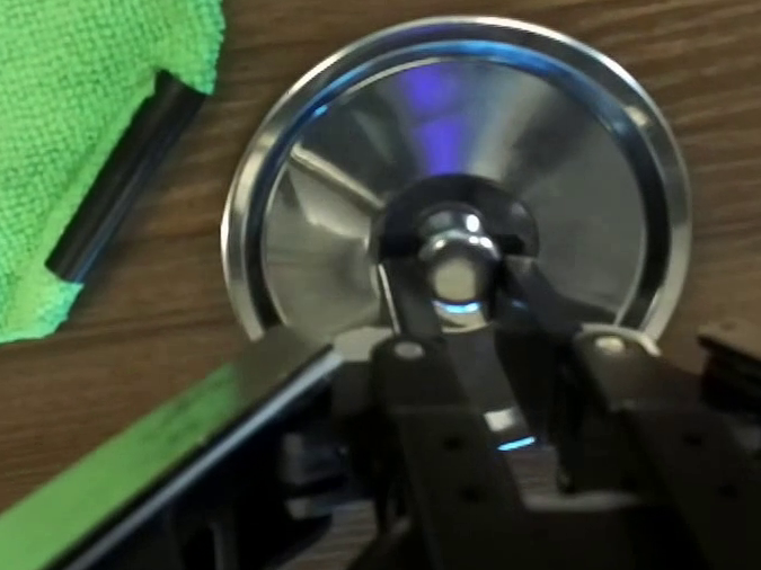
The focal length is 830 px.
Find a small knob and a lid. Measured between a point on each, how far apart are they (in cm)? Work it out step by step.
Small knob: pixel (460, 263), depth: about 16.9 cm
Lid: pixel (568, 147), depth: about 17.2 cm
Difference across the image: about 3.3 cm
Depth difference = 17.2 - 16.9 = 0.3 cm
Distance = sqrt(difference across the image^2 + depth difference^2) = sqrt(3.3^2 + 0.3^2) = 3.3 cm
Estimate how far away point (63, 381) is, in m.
0.198
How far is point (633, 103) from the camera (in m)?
0.168
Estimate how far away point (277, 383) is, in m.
0.116
